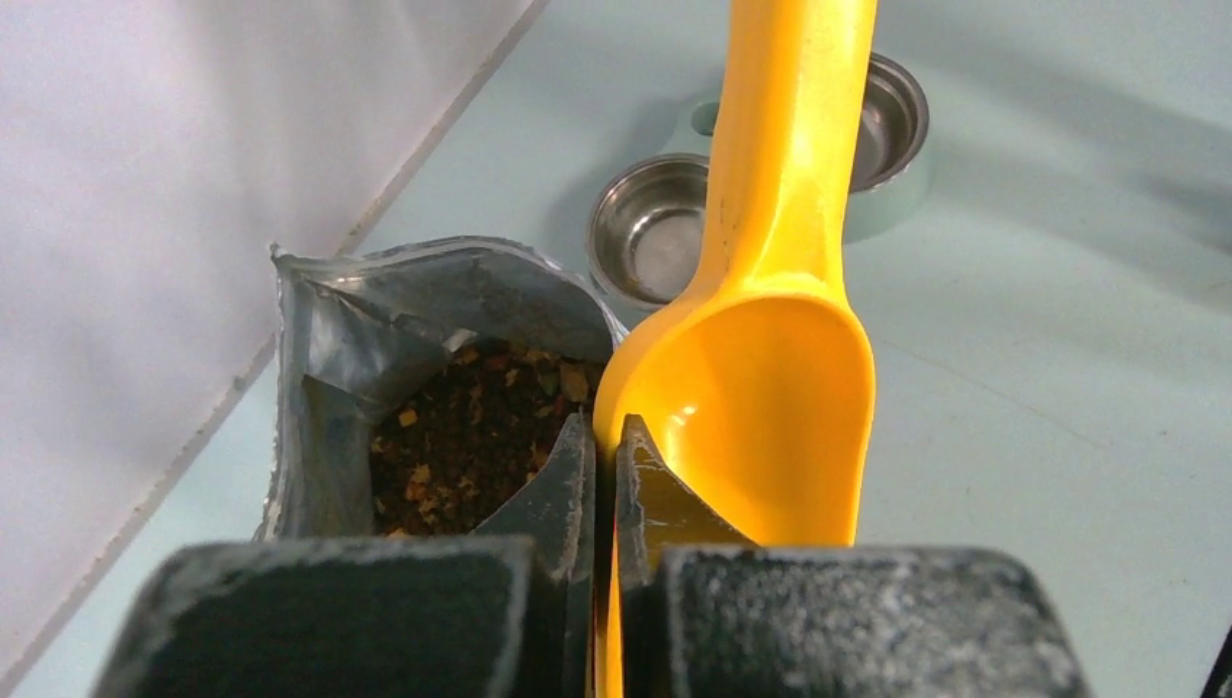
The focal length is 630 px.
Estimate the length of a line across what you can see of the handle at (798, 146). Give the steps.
Actual span ~ 2.5 cm
Endpoints: (715, 136), (852, 153)
Apparent span = sqrt((852 - 715)**2 + (153 - 136)**2) = 138 px
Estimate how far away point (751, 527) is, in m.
0.15
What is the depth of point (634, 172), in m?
0.49
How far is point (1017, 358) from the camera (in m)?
0.44
